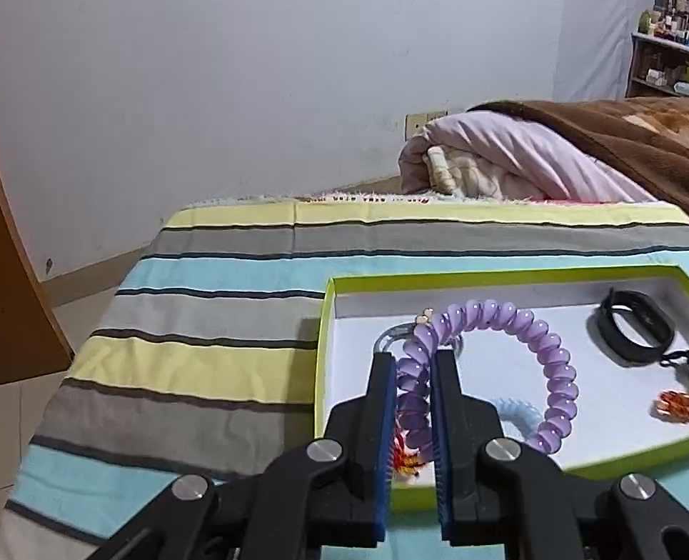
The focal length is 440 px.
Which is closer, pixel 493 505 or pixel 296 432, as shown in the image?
pixel 493 505

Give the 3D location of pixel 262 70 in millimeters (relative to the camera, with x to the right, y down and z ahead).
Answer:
(-246, -575, 1116)

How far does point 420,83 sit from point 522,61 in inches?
20.37

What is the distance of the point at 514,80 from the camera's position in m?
1.523

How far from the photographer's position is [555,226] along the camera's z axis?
1.294 feet

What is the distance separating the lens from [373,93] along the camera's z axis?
1.305 metres

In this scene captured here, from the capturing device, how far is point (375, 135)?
1395 mm

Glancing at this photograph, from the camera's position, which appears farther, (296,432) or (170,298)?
(170,298)

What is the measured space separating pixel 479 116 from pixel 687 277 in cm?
50.1

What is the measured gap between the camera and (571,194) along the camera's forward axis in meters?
0.549

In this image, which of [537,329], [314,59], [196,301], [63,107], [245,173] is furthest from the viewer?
[245,173]

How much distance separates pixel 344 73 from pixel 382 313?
3.698 feet

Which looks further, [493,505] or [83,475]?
[83,475]

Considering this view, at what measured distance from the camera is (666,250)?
0.344 meters

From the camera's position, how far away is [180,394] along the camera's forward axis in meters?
0.253

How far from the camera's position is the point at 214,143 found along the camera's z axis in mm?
1173

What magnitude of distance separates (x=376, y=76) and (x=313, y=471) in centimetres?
137.9

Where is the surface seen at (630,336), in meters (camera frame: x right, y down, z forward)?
(0.203, 0.044, 0.267)

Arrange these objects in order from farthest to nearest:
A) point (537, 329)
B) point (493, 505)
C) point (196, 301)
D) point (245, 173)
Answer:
point (245, 173), point (196, 301), point (537, 329), point (493, 505)

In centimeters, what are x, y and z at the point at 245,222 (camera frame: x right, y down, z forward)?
(-9.8, -5.5, 42.3)

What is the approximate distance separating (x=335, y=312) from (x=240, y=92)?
3.359 feet

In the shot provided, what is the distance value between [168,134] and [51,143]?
346mm

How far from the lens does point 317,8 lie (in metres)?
1.074
